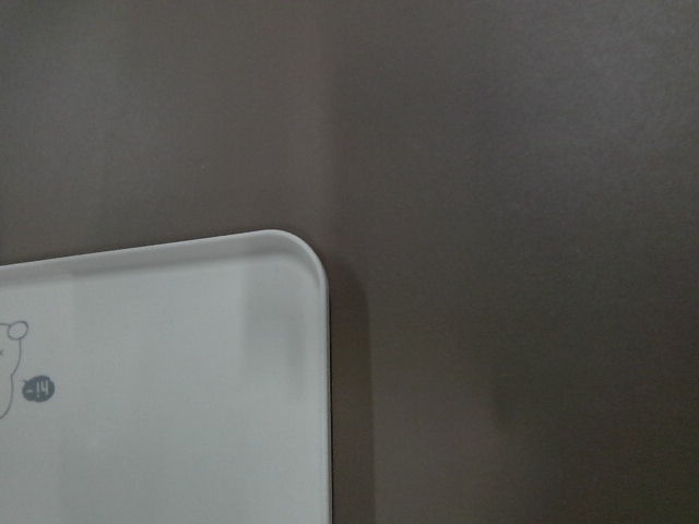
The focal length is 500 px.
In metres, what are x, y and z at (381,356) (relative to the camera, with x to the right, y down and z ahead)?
(0.015, 0.048, 0.252)

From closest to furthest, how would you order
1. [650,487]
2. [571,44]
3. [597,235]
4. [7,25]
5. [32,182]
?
1. [650,487]
2. [597,235]
3. [571,44]
4. [32,182]
5. [7,25]

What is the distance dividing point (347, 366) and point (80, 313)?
0.19m

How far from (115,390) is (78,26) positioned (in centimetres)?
28.5

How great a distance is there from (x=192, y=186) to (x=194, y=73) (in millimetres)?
80

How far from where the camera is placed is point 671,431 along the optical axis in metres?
0.20

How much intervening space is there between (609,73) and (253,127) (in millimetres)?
196

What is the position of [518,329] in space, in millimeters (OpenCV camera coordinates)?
(77, 32, 232)

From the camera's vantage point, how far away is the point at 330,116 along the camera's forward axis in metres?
0.29

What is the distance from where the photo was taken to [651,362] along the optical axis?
210 millimetres

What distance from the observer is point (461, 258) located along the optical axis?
0.25m

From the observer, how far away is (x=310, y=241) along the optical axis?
28.0cm

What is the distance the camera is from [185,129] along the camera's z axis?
1.086ft

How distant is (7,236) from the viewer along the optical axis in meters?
0.38

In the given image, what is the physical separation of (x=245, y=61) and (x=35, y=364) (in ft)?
0.80

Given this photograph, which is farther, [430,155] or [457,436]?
[430,155]

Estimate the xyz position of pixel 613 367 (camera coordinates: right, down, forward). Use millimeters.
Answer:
(112, 46, 215)

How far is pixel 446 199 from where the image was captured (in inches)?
10.09

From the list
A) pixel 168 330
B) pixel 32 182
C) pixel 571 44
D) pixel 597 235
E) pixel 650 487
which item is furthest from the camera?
pixel 32 182

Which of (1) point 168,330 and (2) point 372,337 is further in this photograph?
(1) point 168,330

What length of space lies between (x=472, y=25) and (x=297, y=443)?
0.24 metres

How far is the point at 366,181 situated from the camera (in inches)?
10.81

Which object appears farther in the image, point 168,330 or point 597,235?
point 168,330
